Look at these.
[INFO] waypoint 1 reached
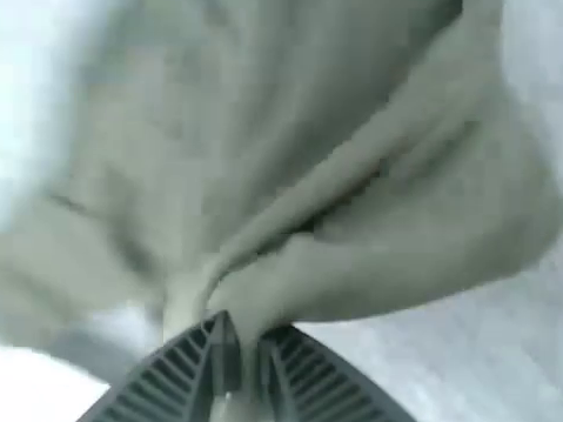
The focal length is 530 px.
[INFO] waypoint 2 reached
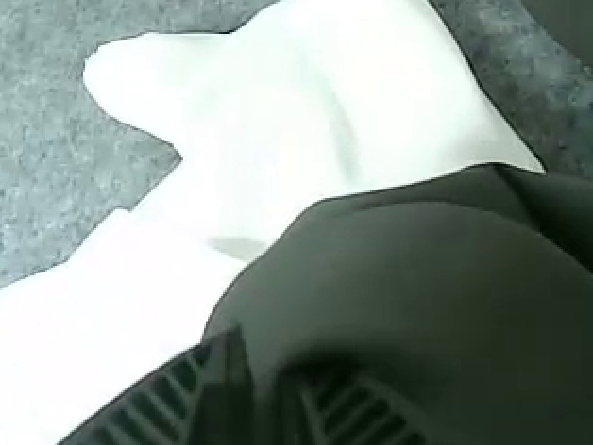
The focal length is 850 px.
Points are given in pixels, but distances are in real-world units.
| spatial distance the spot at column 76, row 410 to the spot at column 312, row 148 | 104mm |
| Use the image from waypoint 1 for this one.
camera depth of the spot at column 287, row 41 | 175mm |
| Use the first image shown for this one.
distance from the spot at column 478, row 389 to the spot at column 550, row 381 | 27mm |
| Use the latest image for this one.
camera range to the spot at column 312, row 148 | 234mm |
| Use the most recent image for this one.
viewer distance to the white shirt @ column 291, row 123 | 237mm |
